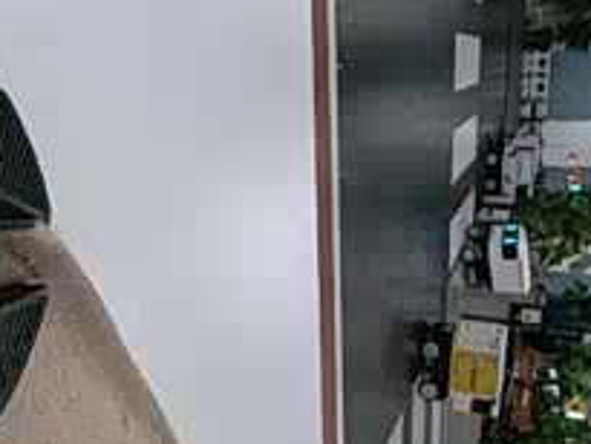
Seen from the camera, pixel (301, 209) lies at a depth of 0.44 m.
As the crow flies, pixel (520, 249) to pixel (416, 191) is 2.77 m.
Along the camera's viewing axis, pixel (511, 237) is 7.27 m out.
